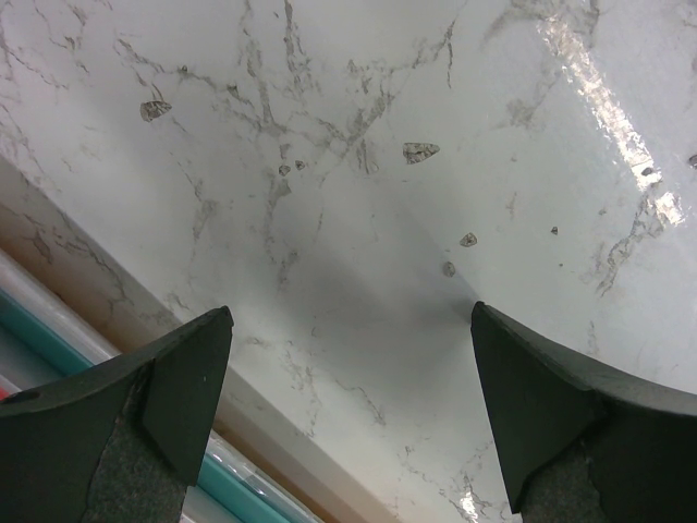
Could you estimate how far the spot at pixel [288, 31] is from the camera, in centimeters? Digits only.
12.3
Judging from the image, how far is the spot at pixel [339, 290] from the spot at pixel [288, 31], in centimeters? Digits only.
8.4
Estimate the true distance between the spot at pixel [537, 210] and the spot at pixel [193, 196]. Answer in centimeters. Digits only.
11.4
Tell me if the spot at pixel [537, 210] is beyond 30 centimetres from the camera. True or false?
false
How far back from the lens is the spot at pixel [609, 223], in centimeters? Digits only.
13.5
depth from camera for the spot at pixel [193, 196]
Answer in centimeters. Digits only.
14.6
